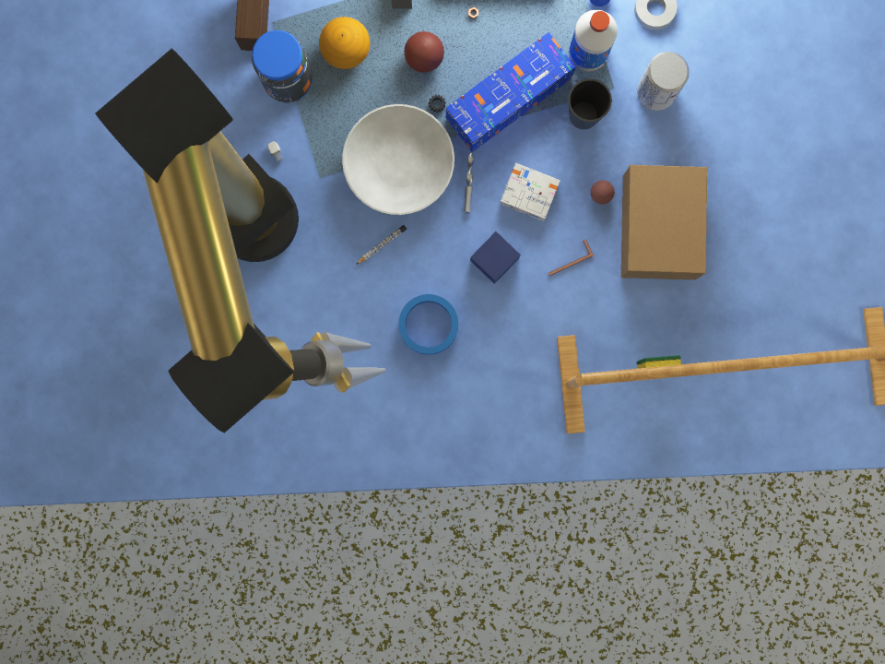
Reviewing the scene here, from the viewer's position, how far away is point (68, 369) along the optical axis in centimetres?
210.6

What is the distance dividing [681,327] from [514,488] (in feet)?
3.128

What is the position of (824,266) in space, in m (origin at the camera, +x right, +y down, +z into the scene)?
(0.633, -0.108, 2.114)

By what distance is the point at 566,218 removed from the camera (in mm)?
2122

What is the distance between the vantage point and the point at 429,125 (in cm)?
210.7

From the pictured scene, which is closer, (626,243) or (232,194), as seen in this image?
(232,194)

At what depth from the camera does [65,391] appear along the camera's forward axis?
2.103 meters

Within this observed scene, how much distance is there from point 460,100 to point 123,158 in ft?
1.878

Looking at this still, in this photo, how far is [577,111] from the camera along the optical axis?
2133 millimetres

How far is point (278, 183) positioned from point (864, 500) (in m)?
1.636

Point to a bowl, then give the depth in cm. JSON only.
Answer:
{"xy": [398, 159], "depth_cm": 212.7}

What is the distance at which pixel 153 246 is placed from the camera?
2122 mm

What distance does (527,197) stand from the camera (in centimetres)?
209.7

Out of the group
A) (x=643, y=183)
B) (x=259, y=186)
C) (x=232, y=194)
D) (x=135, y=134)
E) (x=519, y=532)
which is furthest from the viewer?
(x=519, y=532)

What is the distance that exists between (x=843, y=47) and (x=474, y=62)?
62.2 centimetres

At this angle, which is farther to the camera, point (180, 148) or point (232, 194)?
point (232, 194)

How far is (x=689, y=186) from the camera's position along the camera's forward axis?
2.037 m

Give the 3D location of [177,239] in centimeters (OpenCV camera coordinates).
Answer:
(-31.9, -11.1, 153.4)
